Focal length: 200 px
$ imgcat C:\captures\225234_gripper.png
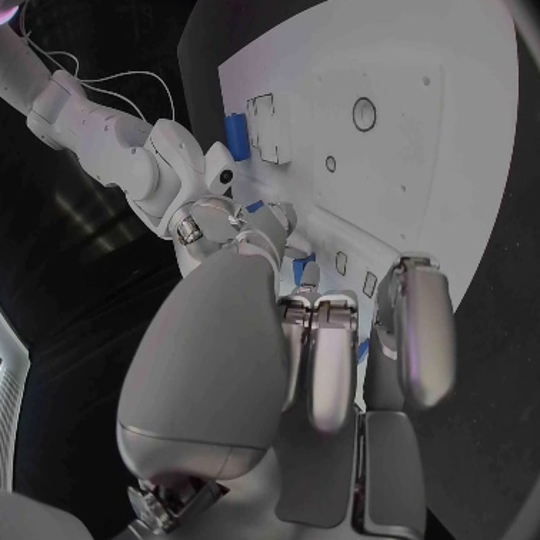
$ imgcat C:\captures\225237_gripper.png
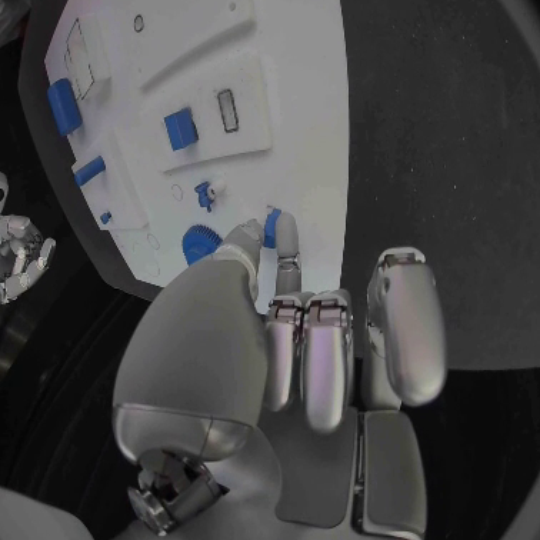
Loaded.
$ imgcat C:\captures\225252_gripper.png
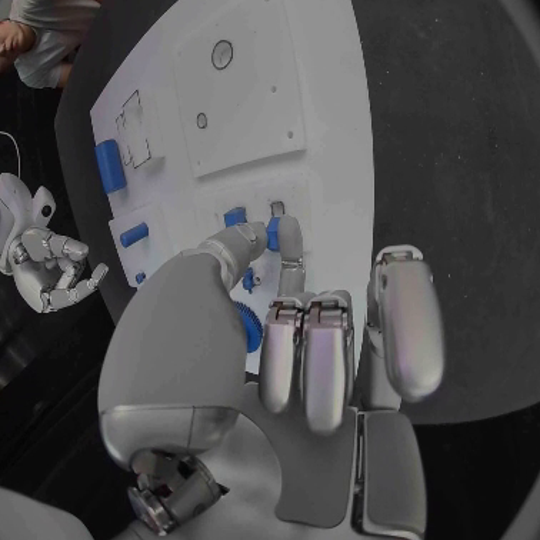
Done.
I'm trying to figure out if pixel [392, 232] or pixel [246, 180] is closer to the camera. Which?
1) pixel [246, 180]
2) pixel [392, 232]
2
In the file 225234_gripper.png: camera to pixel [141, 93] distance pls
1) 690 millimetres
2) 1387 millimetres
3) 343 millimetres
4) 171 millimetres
1
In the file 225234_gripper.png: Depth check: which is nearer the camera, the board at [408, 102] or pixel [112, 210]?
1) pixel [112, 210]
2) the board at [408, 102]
2
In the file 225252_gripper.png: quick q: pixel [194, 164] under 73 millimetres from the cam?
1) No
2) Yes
1
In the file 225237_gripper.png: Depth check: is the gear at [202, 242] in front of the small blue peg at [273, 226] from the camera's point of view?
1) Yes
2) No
2
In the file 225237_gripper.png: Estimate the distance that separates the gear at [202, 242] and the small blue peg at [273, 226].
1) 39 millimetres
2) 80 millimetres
2
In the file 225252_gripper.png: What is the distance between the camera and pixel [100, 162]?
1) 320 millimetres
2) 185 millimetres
2
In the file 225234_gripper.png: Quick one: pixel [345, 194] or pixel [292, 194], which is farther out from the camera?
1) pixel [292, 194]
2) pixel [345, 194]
1
